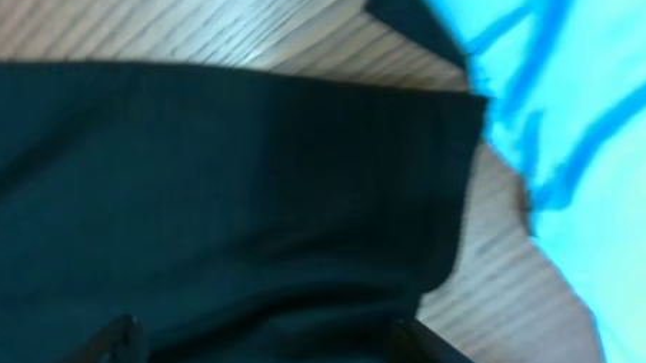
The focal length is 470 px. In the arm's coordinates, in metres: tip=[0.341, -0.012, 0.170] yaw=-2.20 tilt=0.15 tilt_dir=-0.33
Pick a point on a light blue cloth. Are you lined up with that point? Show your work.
Light blue cloth: at (578, 0)
Spot straight below the gripper: (279, 145)
Offset right in the image ~ 0.142 m
Offset up in the image ~ 0.077 m
Image right, in the arm's axes = (cos(yaw), sin(yaw)) = (cos(-2.20), sin(-2.20)) = (-0.589, -0.808)
Image up, in the arm's axes = (-sin(yaw), cos(yaw)) = (0.808, -0.589)
Move = offset right * image right + offset up * image up = 0.142 * (-0.589, -0.808) + 0.077 * (0.808, -0.589) = (-0.021, -0.160) m
New position = tip + move = (0.341, -0.012) + (-0.021, -0.160) = (0.320, -0.172) m
Distance to move = sqrt((-0.021)**2 + (-0.160)**2) = 0.161 m
Lined up (within 0.02 m)? 0.161 >= 0.02, so no
